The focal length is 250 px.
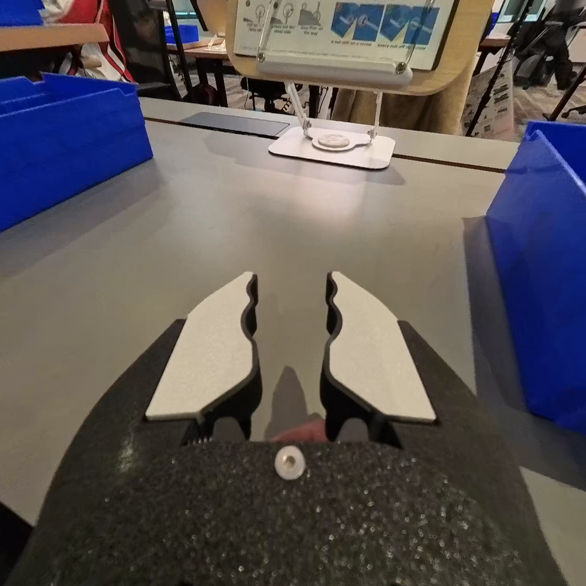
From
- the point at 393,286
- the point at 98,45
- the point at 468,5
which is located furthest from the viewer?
the point at 98,45

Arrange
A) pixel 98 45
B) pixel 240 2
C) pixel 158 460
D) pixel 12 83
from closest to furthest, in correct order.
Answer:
pixel 158 460 → pixel 240 2 → pixel 12 83 → pixel 98 45

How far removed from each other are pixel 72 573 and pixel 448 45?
18.85 inches

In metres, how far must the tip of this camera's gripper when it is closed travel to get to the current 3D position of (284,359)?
0.08

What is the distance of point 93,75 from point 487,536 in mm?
1449

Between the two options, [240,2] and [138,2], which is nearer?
[240,2]

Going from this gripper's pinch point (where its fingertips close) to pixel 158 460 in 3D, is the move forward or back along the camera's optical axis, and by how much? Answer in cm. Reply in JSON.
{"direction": "back", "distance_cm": 9.1}

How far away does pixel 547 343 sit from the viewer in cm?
16.2

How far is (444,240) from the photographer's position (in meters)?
0.29

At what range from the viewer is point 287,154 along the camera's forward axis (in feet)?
1.48

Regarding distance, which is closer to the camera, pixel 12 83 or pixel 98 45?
pixel 12 83

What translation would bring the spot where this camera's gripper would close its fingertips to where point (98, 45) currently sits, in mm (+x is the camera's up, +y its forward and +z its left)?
(711, 573, 567)

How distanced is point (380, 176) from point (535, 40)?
6125mm

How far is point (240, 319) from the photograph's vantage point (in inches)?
3.63

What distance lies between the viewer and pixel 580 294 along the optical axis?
0.14m

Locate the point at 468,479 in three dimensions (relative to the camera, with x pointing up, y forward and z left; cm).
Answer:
(-3.8, 5.1, -3.6)

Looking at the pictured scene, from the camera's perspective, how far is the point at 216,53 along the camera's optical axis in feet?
6.75

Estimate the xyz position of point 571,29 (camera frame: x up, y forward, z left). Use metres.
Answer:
(3.962, 3.696, -4.191)

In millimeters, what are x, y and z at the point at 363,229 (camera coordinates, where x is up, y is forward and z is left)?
(80, 307, -88)

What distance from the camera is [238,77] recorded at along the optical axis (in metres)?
4.35

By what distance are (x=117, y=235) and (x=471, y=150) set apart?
0.62 metres

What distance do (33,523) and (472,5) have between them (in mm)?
582

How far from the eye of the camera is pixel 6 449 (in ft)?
0.49

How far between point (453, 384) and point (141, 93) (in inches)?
60.06

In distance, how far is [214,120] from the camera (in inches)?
23.61

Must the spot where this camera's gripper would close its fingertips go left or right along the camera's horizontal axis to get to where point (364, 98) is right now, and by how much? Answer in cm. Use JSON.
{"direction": "right", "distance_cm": 38.9}

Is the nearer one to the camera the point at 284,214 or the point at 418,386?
the point at 418,386
